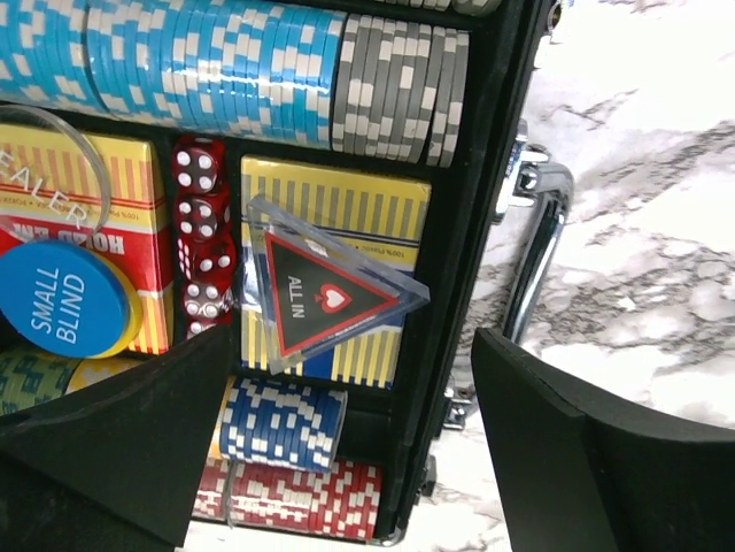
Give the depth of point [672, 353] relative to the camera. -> about 8.3 in
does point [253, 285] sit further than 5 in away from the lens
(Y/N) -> Y
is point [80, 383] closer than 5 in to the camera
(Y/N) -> N
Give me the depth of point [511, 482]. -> about 4.3 in
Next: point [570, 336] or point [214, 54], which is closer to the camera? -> point [214, 54]
